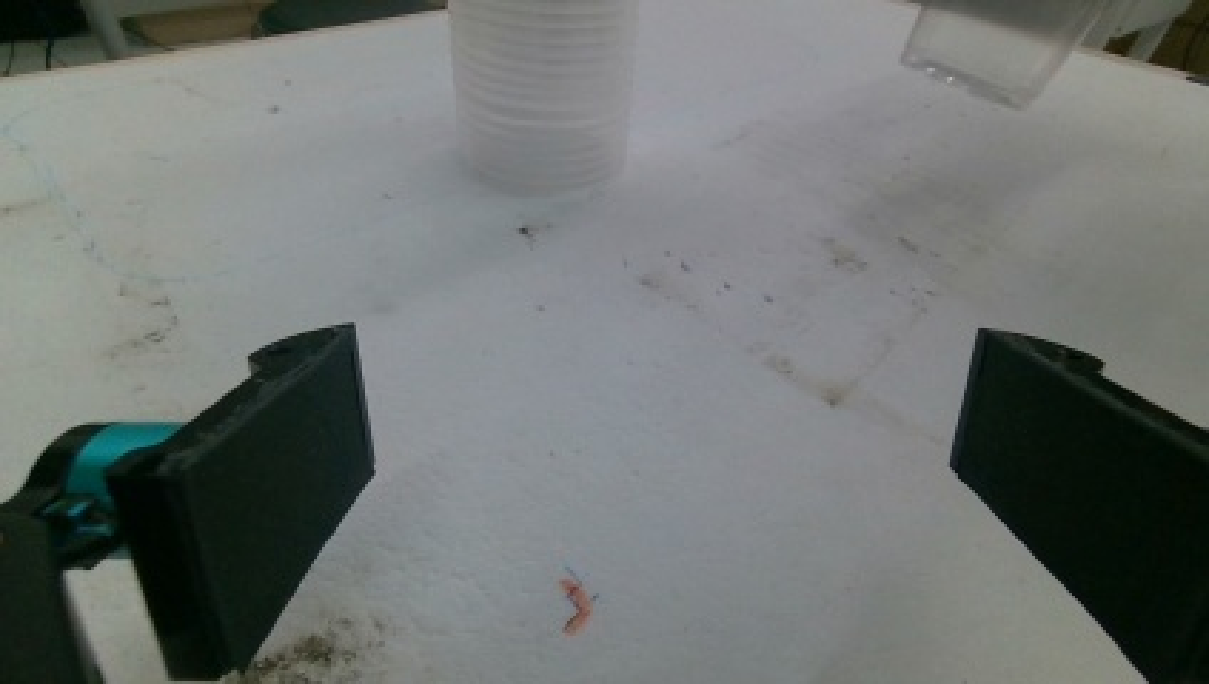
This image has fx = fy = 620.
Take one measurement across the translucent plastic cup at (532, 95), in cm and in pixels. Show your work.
Real size ≈ 6.5 cm
Opposite edges: (457, 95), (628, 95)
Apparent size = 628 - 457 = 171 px
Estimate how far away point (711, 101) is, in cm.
33.6
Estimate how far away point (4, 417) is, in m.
0.145
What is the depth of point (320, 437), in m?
0.080
